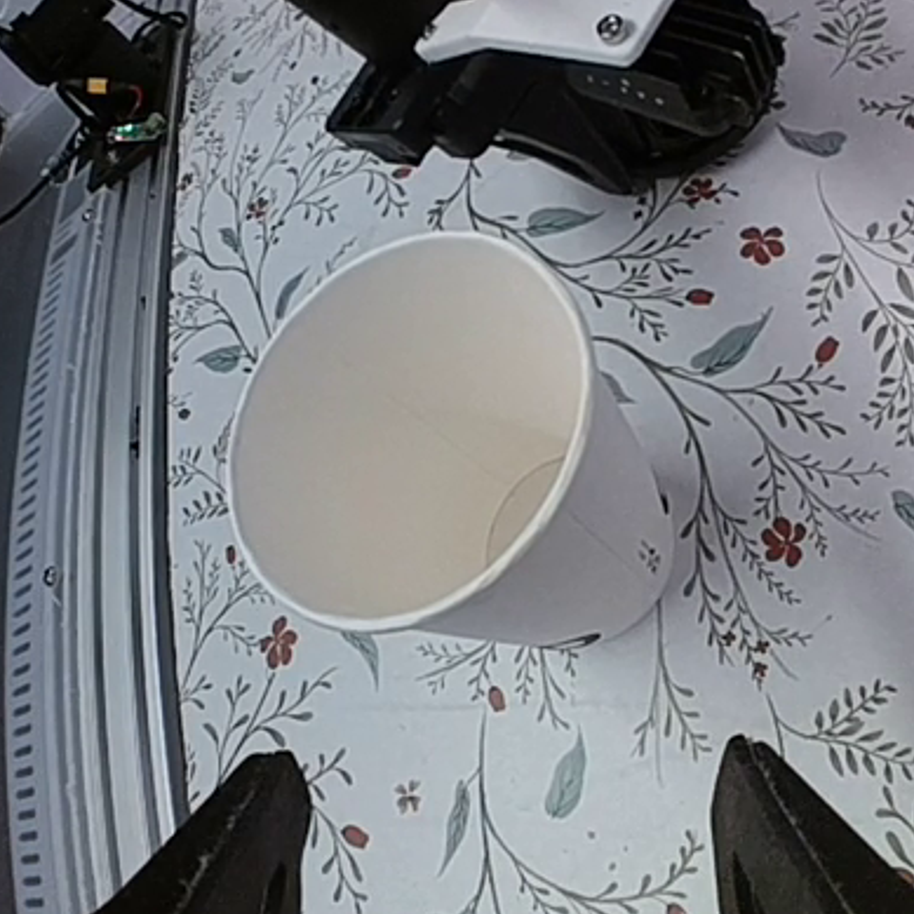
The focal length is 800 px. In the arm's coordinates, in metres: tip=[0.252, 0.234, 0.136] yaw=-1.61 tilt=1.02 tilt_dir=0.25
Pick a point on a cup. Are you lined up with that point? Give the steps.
Cup: pixel (440, 473)
Spot straight below the gripper: (711, 780)
Offset right in the image ≈ -0.061 m
Offset up in the image ≈ 0.091 m
Image right, in the arm's axes = (cos(yaw), sin(yaw)) = (cos(-1.61), sin(-1.61)) = (-0.039, -0.999)
Image up, in the arm's axes = (-sin(yaw), cos(yaw)) = (0.999, -0.039)
Move = offset right × image right + offset up × image up = -0.061 × (-0.039, -0.999) + 0.091 × (0.999, -0.039) = (0.093, 0.057) m
Goal = tip + move = (0.252, 0.234) + (0.093, 0.057) = (0.345, 0.291) m
Length of the move = √(0.093² + 0.057²) = 0.109 m
Lined up (within 0.02 m)? 0.109 ≥ 0.02, so no
